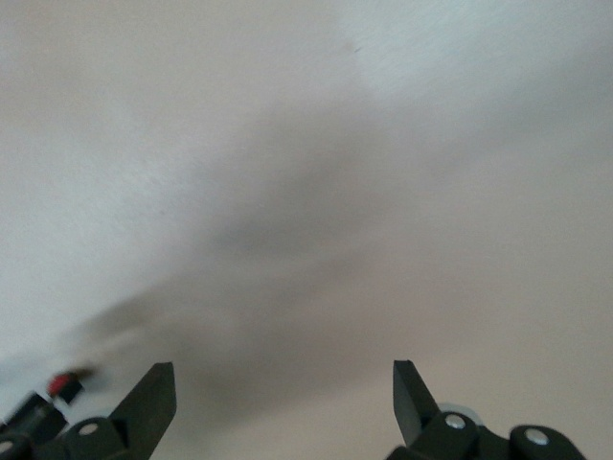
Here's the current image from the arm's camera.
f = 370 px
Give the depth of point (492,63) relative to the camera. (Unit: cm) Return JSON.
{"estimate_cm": 28}
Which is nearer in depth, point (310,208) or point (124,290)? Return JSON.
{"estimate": "point (310,208)"}
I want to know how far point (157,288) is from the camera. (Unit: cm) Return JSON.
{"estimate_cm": 40}
